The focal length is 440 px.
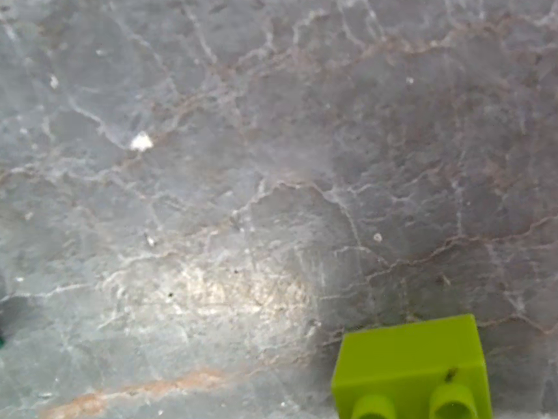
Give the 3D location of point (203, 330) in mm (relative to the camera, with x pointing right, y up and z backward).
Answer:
(-17, -28, -115)

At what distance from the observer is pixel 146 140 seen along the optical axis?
10.6 centimetres

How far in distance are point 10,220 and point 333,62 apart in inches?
3.22

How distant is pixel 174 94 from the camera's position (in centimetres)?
10.2

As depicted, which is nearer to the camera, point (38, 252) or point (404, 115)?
point (404, 115)

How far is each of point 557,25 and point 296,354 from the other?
0.293 feet

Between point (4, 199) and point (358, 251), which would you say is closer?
point (358, 251)

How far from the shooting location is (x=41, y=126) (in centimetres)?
11.2

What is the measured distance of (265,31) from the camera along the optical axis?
0.305 ft

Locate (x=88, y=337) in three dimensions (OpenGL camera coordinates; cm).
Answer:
(-4.5, -3.0, -12.5)

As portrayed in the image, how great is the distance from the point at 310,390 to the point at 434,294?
0.132 ft

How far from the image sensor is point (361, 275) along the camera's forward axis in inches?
3.92

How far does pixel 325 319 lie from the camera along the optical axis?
105 millimetres

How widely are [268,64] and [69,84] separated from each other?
4.2cm

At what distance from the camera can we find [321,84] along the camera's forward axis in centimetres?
9.2

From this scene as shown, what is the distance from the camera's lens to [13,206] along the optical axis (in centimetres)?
12.0
